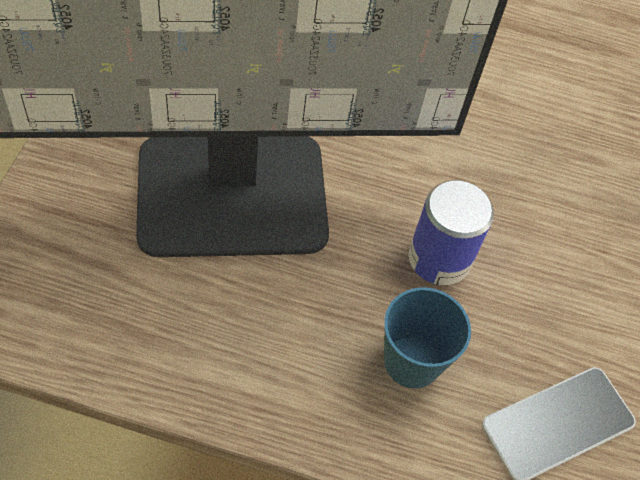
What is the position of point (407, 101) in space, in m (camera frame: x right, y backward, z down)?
(0.091, -0.924, -0.145)

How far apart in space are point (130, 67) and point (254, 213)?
24.8 cm

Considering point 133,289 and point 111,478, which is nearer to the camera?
point 133,289

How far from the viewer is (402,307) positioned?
0.917 m

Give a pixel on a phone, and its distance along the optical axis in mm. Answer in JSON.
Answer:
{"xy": [557, 424], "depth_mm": 925}

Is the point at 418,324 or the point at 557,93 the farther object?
the point at 557,93

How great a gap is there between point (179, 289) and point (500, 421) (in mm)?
373

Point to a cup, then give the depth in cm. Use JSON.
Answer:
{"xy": [423, 336], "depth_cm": 96.3}

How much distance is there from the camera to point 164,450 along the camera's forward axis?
1742mm

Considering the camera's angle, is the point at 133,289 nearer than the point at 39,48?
No

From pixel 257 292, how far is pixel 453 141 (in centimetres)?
33.3

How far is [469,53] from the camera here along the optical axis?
0.870m

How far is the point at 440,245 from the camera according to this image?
0.942 m

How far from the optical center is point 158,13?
794mm

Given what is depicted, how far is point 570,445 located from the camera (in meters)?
0.914

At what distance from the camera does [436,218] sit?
92.6 centimetres

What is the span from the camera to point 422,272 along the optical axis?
100.0cm

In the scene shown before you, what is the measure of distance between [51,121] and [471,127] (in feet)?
1.727

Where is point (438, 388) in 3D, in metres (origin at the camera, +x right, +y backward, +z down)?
(0.126, -0.943, 0.158)
